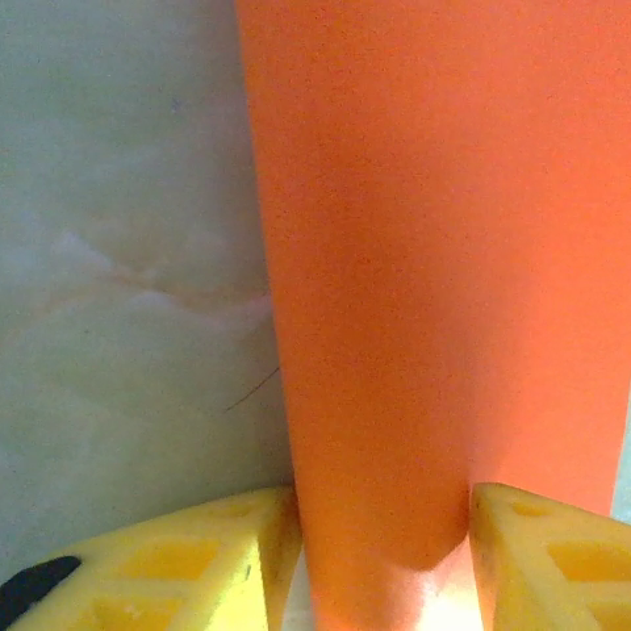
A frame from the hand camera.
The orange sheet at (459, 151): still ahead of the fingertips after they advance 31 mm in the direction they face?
no
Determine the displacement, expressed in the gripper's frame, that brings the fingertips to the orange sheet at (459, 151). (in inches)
The TCP reaches the orange sheet at (459, 151) after a tool-frame translation of 0.5 in to the right, 2.2 in up and 0.5 in forward.
